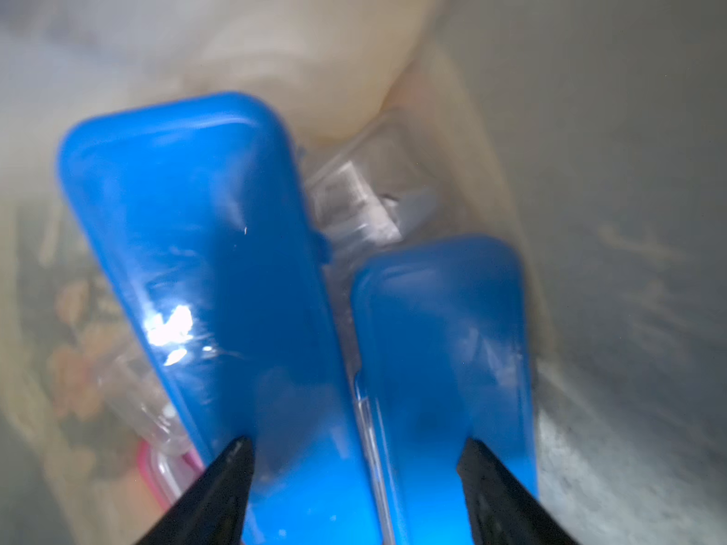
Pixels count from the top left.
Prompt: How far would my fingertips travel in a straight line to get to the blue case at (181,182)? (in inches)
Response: 3.4

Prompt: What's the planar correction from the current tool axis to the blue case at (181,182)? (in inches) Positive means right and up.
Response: [-1.8, 2.9]

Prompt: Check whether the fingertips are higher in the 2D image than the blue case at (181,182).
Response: no

